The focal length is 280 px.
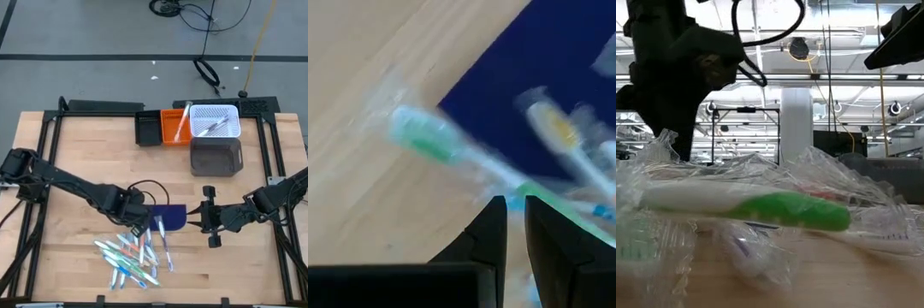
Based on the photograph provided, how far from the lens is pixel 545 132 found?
0.469ft

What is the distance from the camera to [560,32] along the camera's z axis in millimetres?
141

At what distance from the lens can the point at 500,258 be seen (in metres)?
0.07

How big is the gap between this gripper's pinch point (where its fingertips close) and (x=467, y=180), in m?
0.05

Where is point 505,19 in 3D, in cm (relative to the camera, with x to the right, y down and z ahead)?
(2.3, -7.0, 14.4)

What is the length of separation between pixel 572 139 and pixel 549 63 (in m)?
0.04

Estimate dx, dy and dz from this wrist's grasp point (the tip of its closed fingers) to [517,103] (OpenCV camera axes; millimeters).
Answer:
(10, -47, 40)

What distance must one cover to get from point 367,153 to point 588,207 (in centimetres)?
12.6

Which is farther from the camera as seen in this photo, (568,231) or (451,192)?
(451,192)

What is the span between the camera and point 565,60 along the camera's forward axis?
143 mm

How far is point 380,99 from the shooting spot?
6.08 inches

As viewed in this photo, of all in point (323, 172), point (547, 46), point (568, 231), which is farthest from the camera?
point (323, 172)

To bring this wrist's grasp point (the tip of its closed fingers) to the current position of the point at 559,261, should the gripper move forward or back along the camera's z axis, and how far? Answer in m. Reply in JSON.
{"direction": "back", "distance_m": 0.043}

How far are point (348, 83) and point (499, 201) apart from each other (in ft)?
0.35

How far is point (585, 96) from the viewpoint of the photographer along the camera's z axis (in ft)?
0.48

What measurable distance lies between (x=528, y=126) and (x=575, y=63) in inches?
1.63

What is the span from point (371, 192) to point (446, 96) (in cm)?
7.0

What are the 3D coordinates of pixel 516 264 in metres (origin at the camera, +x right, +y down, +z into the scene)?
(0.033, 0.067, 0.165)

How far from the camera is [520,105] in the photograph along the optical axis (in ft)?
0.49

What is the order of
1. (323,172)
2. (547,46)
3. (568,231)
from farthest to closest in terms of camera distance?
(323,172), (547,46), (568,231)

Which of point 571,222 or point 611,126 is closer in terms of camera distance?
point 571,222

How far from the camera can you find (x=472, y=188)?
15.9 cm

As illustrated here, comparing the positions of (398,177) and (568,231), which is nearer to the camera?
(568,231)

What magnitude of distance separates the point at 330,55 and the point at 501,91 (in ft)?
0.30

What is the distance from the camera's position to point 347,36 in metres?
0.15

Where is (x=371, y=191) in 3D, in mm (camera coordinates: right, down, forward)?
(-51, 21, 163)

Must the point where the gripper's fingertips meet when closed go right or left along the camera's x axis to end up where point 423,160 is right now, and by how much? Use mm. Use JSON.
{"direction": "left", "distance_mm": 42}
